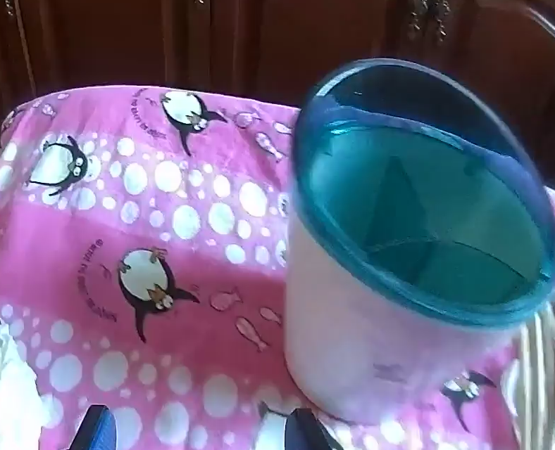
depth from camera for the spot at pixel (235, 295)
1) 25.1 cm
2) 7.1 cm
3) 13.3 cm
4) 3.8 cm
1
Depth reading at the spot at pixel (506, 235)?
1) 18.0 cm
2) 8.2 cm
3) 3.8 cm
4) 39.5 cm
1
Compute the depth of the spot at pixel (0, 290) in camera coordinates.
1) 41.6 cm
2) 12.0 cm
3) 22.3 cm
3
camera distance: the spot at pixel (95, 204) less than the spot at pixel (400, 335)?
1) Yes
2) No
2
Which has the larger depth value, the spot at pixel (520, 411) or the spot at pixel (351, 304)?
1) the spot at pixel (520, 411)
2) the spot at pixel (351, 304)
1
